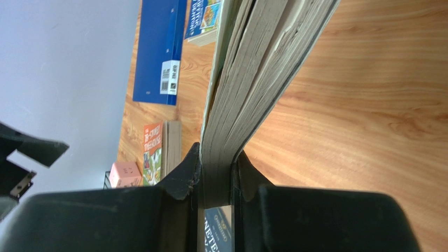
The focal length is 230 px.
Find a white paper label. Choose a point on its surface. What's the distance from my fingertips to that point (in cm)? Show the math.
Where the fingertips would meet: at (219, 151), depth ≈ 14.9 cm
White paper label: at (170, 65), depth ≈ 47.4 cm
Ahead = object depth - fingertip depth = 47.4 - 14.9 = 32.5 cm
Right of the fingertips ≈ -10.6 cm
Down from the fingertips ≈ -14.2 cm
Total distance = √(ahead² + right² + down²) = √(32.5² + (-10.6)² + (-14.2)²) = 37.0 cm
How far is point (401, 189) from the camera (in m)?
0.189
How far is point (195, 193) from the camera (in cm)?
7.3
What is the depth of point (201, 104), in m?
0.407
